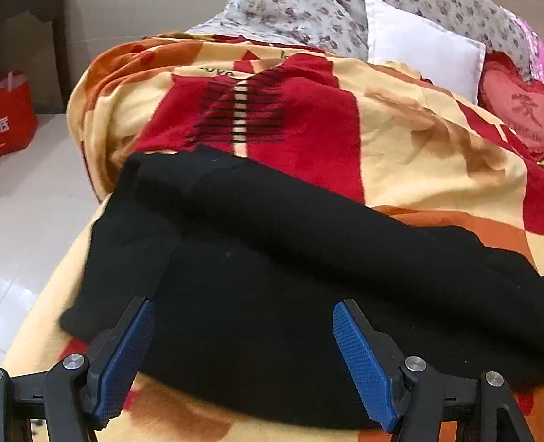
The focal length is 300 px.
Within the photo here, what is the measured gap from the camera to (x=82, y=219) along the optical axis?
0.86m

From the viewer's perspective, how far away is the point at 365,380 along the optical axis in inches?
3.23

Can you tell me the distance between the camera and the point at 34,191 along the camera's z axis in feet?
2.99

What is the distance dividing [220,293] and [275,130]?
7.64 inches

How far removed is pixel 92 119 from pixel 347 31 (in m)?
0.72

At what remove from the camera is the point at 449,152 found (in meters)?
0.29

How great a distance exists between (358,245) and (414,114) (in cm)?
19.9

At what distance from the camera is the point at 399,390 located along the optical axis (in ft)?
0.22

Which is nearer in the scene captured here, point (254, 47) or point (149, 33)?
point (254, 47)

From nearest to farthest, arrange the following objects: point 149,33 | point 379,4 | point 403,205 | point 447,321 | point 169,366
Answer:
point 169,366 < point 447,321 < point 403,205 < point 379,4 < point 149,33

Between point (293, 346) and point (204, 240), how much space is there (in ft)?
0.29

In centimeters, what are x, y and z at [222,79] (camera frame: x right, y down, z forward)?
(-5.2, -15.8, 30.3)

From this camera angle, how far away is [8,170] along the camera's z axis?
0.96 metres

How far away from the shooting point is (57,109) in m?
1.30

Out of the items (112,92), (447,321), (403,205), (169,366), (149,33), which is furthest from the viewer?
(149,33)

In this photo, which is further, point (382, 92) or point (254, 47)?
point (254, 47)

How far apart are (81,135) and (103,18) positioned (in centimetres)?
120.5

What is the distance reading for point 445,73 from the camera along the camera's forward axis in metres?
0.65

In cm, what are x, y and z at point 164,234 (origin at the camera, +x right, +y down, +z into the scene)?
(-7.2, 0.9, 19.1)

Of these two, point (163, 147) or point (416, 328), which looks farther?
point (163, 147)

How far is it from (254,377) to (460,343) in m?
0.15

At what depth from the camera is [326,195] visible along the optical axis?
0.22 m

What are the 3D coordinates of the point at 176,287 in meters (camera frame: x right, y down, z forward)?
(-0.055, 0.039, 0.164)
